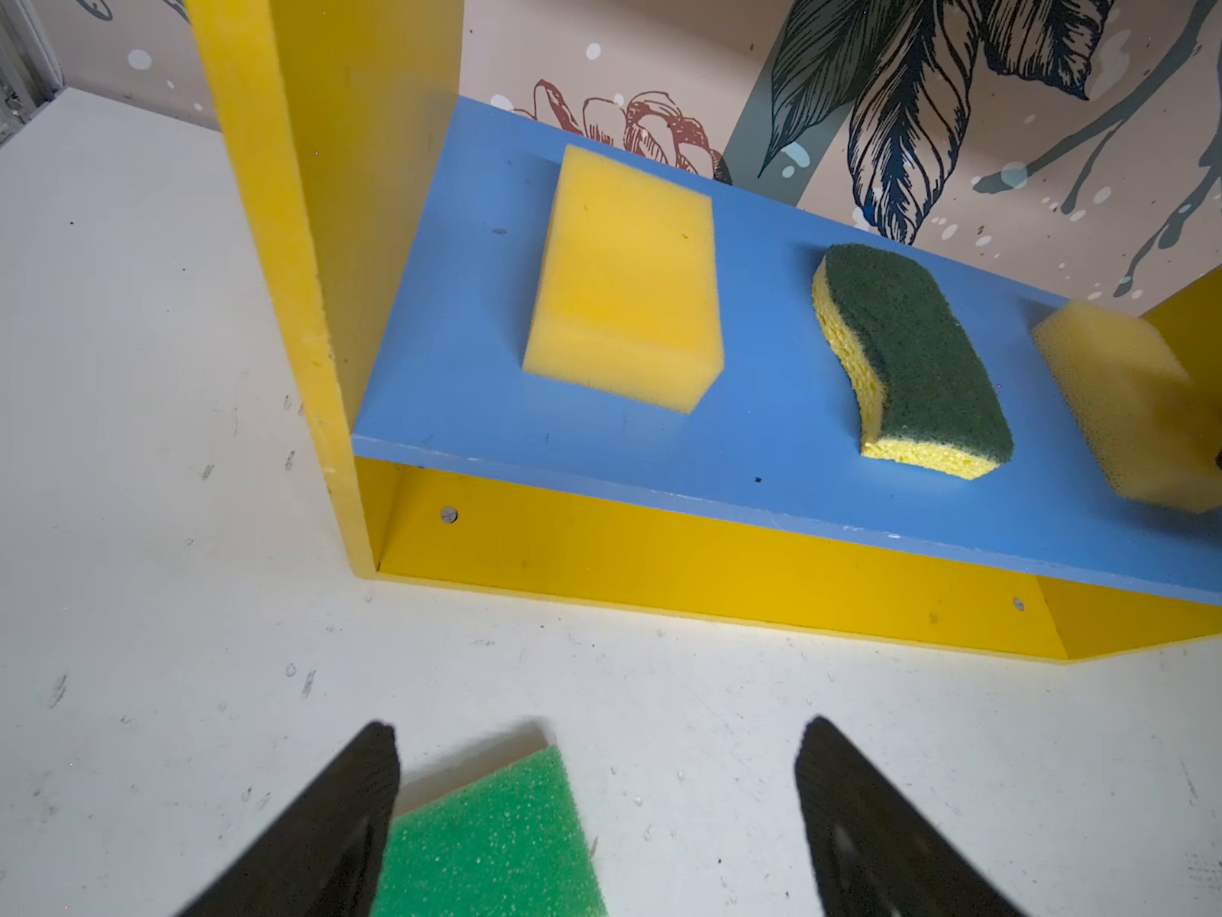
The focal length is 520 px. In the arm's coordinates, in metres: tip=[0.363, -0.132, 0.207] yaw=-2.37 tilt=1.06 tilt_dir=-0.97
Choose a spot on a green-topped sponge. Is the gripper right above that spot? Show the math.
Green-topped sponge: at (490, 842)
Spot straight below the gripper: (476, 781)
Error right in the image ≈ 0.009 m
Error up in the image ≈ -0.021 m
Image right, in the arm's axes = (cos(yaw), sin(yaw)) = (cos(-2.37), sin(-2.37)) = (-0.717, -0.697)
Image up, in the arm's axes = (-sin(yaw), cos(yaw)) = (0.697, -0.717)
Move = error right · image right + error up · image up = 0.009 · (-0.717, -0.697) + (-0.021) · (0.697, -0.717) = (-0.021, 0.009) m
New position = tip + move = (0.363, -0.132) + (-0.021, 0.009) = (0.342, -0.123) m
Length of the move = √((-0.021)² + 0.009²) = 0.023 m
Lined up (within 0.02 m)? 0.023 ≥ 0.02, so no
